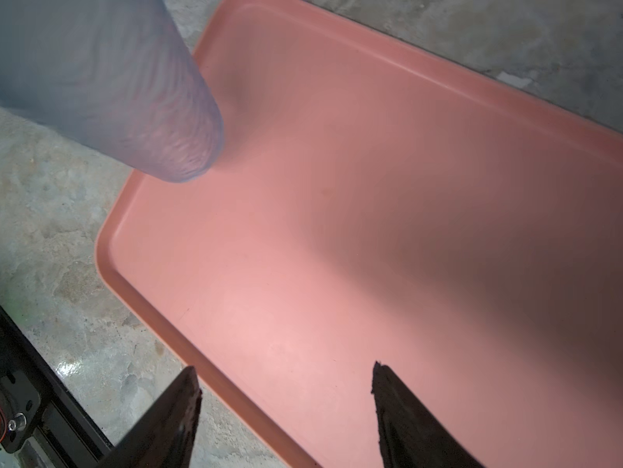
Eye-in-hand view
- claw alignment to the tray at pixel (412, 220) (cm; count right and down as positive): 9.1, -1.3
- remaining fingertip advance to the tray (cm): 10.5
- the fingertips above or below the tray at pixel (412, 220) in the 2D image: below
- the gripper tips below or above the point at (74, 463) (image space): above
